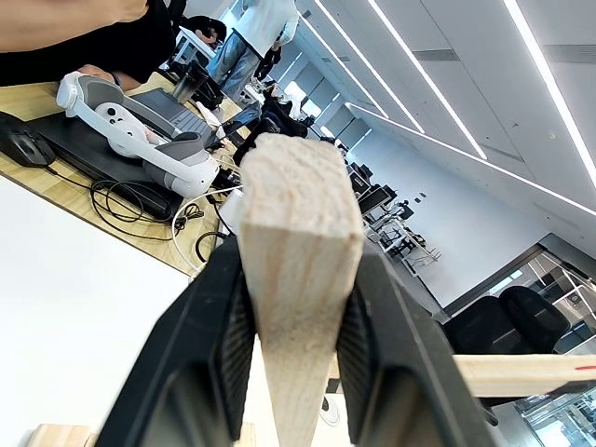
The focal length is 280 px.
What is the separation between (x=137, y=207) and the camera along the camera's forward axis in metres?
0.519

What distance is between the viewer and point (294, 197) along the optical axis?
6.2cm

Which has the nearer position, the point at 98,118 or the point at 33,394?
the point at 33,394

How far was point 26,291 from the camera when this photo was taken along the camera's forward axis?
0.294 metres

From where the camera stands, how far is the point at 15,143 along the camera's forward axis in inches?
15.49

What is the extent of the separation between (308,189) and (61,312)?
1.199 feet

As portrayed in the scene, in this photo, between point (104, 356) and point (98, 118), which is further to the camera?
point (98, 118)

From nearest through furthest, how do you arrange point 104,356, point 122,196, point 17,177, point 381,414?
1. point 381,414
2. point 104,356
3. point 17,177
4. point 122,196

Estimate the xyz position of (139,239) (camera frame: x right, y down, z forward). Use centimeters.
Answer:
(-26.0, 1.5, 46.8)

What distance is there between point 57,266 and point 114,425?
1.282 feet

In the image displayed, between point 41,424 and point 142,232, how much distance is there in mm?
306

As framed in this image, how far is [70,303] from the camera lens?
31.8 cm

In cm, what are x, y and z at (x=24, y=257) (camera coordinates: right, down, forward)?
(-30.8, 3.0, 31.7)

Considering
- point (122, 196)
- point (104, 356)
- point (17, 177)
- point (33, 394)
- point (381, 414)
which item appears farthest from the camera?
point (122, 196)

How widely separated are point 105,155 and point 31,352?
379 millimetres

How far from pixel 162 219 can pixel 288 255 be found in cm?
53.7

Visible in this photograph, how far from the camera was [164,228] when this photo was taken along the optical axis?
532mm

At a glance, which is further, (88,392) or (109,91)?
(109,91)

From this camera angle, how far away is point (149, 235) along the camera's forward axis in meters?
0.493

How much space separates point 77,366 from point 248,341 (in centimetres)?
31.4

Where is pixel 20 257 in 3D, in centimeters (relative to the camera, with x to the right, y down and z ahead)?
(-30.9, 3.0, 31.4)

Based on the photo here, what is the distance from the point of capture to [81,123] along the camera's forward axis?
540 millimetres

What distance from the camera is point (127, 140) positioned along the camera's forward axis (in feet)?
1.641
